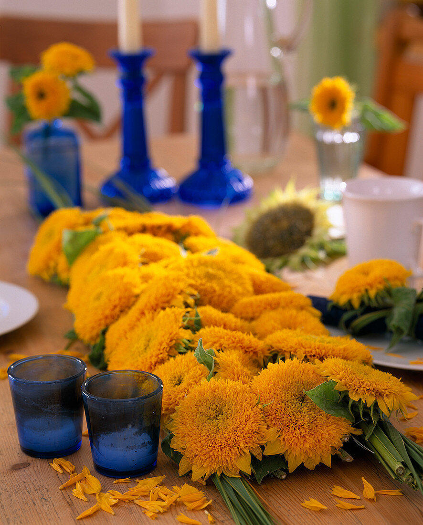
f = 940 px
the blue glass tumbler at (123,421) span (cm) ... 8
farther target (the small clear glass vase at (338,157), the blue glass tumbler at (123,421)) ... small clear glass vase
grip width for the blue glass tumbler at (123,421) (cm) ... 5
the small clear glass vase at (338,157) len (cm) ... 10
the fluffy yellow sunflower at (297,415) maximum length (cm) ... 9
